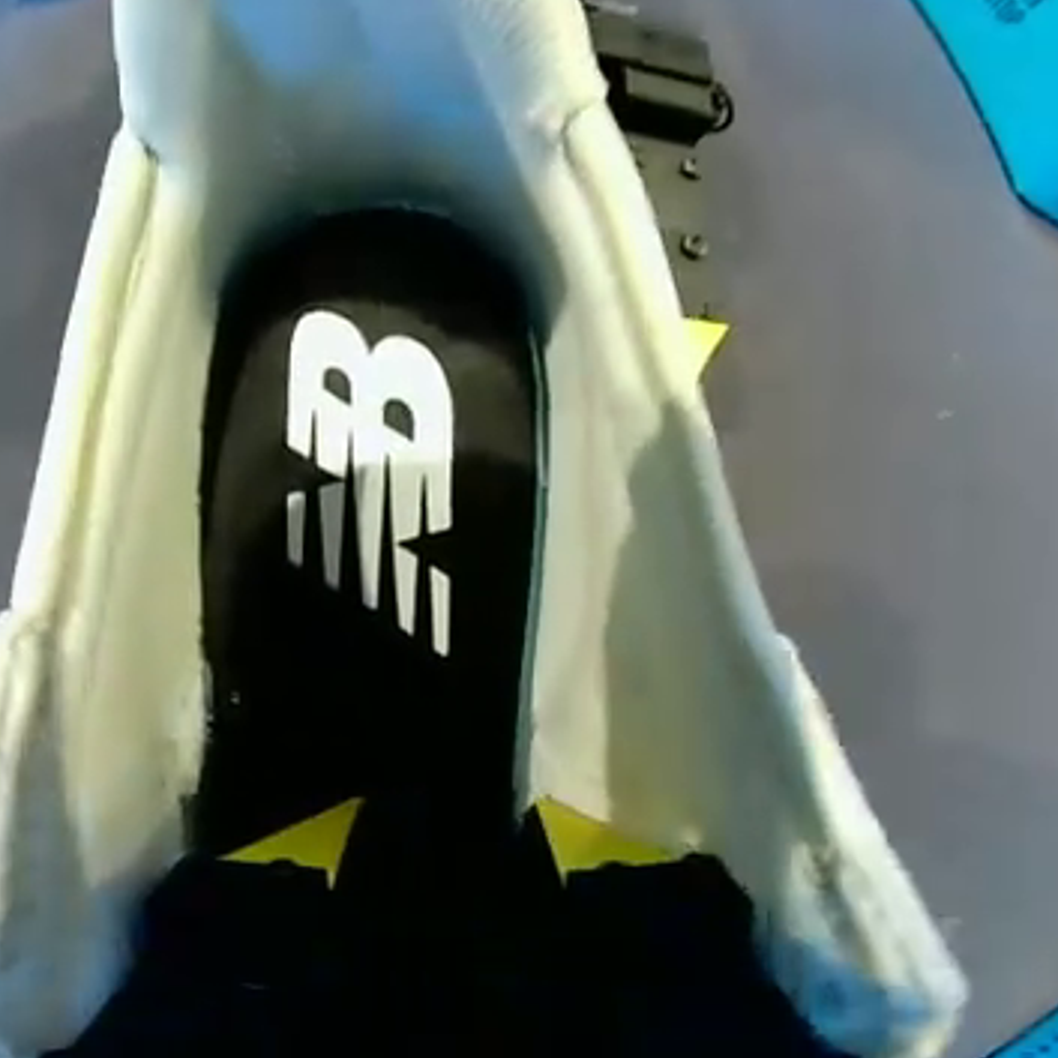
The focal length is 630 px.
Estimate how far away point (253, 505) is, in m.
0.106
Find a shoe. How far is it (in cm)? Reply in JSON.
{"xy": [370, 208], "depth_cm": 10.1}
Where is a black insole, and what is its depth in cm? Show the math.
Pixel: (370, 493)
Endpoints: (210, 672), (522, 666)
Span in pixels = √((522 − 210)² + (672 − 666)²) = 312 px
True span ≈ 5.7 cm
Depth = focal length × true span ÷ span in pixels = 630 × 5.7 ÷ 312 = 11.5 cm
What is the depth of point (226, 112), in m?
0.062
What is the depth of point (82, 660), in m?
0.063
